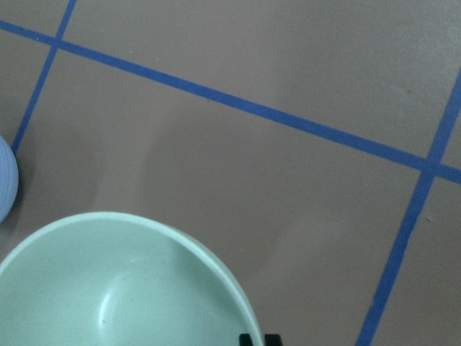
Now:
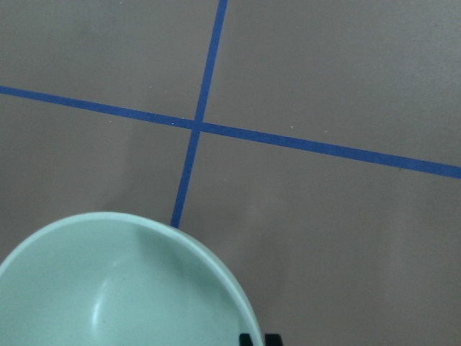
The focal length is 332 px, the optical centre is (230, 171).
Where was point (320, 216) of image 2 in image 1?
[137, 135]
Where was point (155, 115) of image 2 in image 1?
[26, 30]
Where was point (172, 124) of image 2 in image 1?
[38, 39]
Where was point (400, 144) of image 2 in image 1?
[213, 77]
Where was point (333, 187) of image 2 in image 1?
[152, 111]
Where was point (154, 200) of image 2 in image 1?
[10, 106]
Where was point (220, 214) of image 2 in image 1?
[59, 125]
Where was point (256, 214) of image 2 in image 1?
[87, 128]
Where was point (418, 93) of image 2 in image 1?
[237, 32]
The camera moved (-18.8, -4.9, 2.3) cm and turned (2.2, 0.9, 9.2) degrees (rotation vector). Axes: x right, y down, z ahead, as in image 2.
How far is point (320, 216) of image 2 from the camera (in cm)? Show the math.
Same point in image 1: (137, 135)
Lens distortion: small
With the camera's turn undone = (137, 135) rotated by (-2.2, -0.9, -9.2) degrees = (128, 163)
Disparity in x = 128 − 320 = -192 px
Pixels from centre = 128 − 230 = -102 px
Depth = (focal length × move right − pixels from centre × move ahead) ÷ disparity = (332 × (-18.8) − (-102) × 2.3) ÷ (-192) = (-6241.6 − (-234.6)) ÷ (-192) = -6007 ÷ (-192) = 31.3 cm
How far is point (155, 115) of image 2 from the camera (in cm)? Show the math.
Same point in image 1: (26, 30)
Lens distortion: small
With the camera's turn undone = (26, 30) rotated by (-2.2, -0.9, -9.2) degrees = (3, 78)
Disparity in x = 3 − 155 = -152 px
Pixels from centre = 3 − 230 = -227 px
Depth = (focal length × move right − pixels from centre × move ahead) ÷ disparity = (332 × (-18.8) − (-227) × 2.3) ÷ (-152) = (-6241.6 − (-522.1)) ÷ (-152) = -5719.5 ÷ (-152) = 37.6 cm
